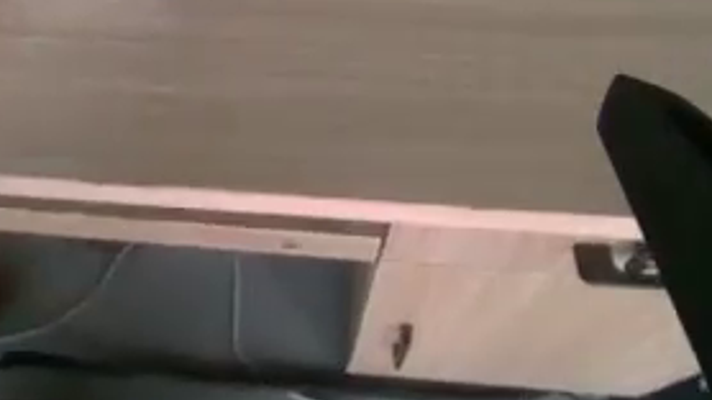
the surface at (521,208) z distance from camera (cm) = 43.4
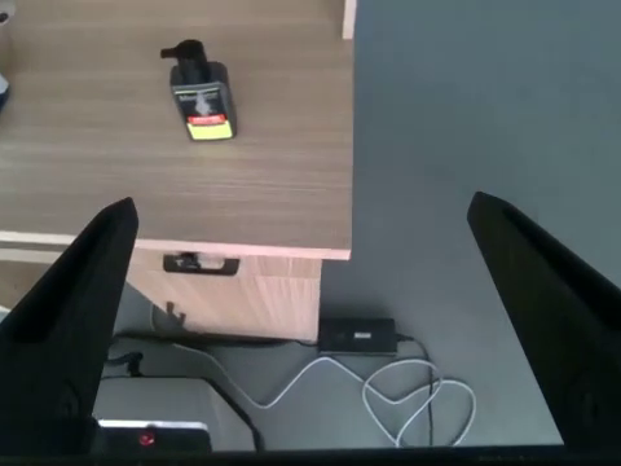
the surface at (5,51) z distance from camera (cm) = 62.0
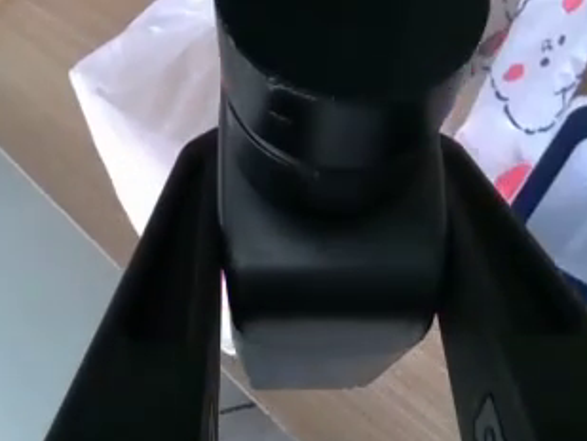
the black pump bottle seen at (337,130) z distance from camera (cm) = 7.1
